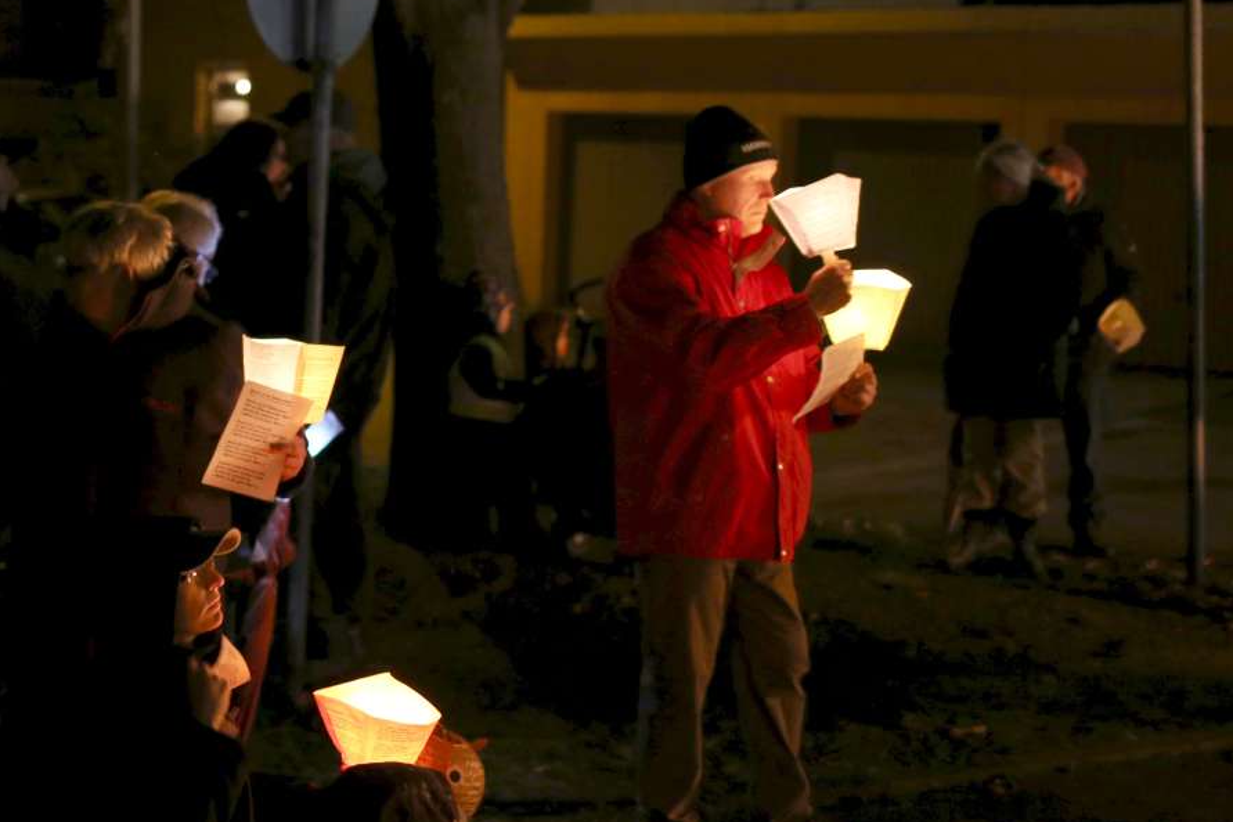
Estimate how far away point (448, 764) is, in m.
4.35
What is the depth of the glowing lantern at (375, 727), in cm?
425.8
